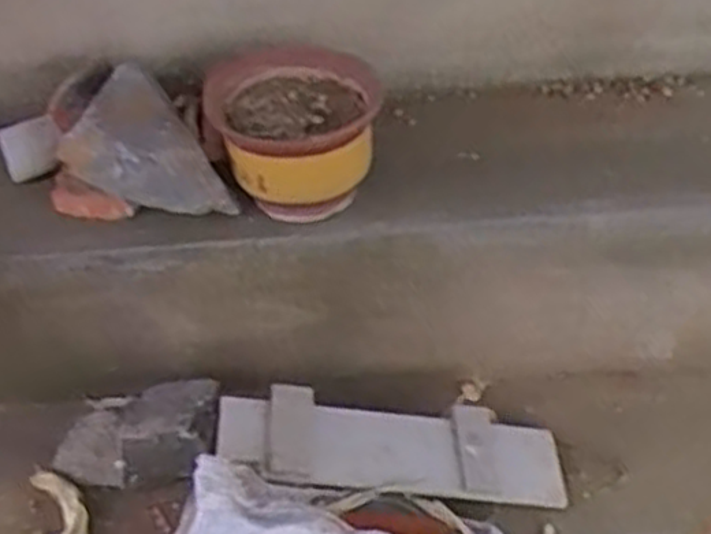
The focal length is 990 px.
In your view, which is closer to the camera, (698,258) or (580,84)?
(698,258)

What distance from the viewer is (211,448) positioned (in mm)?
1152

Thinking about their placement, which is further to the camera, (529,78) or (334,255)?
(529,78)

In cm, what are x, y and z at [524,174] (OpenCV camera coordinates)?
(21.7, -11.9, 127.4)

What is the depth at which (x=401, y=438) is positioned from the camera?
1.191 m

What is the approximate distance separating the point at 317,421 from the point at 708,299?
514 mm

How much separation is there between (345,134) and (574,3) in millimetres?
384

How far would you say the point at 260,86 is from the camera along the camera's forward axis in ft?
3.745

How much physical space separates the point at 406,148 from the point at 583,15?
280 mm

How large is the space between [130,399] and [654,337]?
2.260 ft

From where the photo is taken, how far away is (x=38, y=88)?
131.2 cm

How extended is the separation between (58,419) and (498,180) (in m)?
0.661

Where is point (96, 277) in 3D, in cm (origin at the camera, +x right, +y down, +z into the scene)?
(-31.5, 1.2, 119.6)

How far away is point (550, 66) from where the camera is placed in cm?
132.7

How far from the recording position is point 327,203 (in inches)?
44.82

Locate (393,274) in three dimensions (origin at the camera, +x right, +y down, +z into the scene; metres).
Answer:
(0.045, 0.009, 1.198)

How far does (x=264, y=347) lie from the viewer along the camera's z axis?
49.60 inches

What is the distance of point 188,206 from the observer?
1156 millimetres

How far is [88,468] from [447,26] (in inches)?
28.26

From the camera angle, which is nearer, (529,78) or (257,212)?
(257,212)

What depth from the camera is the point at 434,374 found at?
4.225 feet
